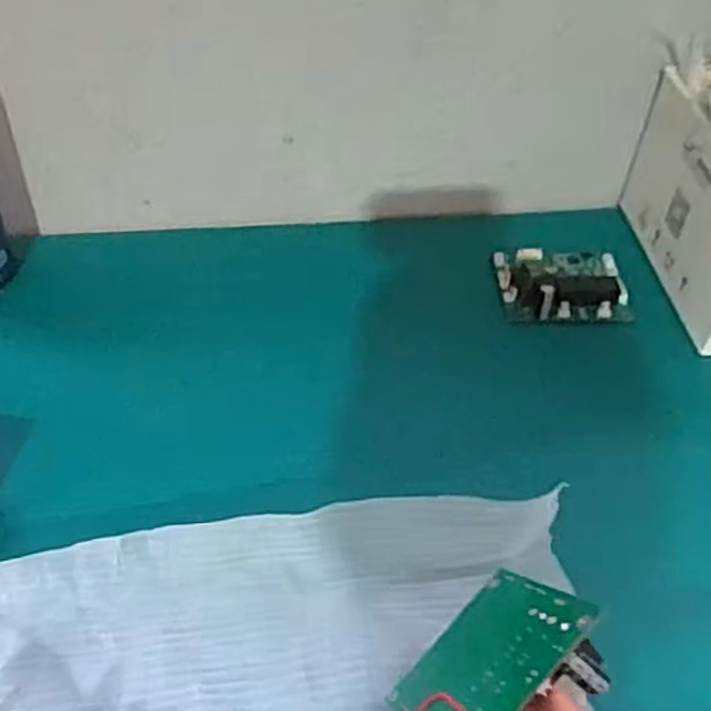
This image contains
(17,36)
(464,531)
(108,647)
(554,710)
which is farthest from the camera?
(17,36)

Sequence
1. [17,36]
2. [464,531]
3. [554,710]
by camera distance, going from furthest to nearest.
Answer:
1. [17,36]
2. [464,531]
3. [554,710]

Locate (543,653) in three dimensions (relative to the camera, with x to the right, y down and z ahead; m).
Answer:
(0.079, 0.132, 0.360)

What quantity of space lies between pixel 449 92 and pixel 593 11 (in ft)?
0.371

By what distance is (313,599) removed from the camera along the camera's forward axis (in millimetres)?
460

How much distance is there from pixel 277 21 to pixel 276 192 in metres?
0.145

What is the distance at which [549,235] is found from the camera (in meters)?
0.763

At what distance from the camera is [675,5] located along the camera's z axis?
0.693m

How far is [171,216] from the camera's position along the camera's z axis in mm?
751

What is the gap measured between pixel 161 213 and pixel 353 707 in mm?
497

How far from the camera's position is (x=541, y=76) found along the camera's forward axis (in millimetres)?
711

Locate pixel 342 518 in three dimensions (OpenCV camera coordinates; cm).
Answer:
(-1.0, 9.9, 47.5)

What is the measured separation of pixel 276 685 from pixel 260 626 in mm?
37

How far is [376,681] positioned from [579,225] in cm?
48.6

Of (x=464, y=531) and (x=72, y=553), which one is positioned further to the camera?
(x=464, y=531)

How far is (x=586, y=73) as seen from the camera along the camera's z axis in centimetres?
71.3

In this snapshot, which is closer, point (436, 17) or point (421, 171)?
point (436, 17)

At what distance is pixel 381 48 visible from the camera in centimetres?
68.2

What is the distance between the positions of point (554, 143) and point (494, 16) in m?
0.119

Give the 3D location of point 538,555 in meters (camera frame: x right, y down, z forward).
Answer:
(0.103, 0.120, 0.488)

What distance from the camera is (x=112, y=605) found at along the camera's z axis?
0.441 m

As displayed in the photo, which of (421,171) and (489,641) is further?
(421,171)

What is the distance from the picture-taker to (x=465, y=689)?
14.83 inches
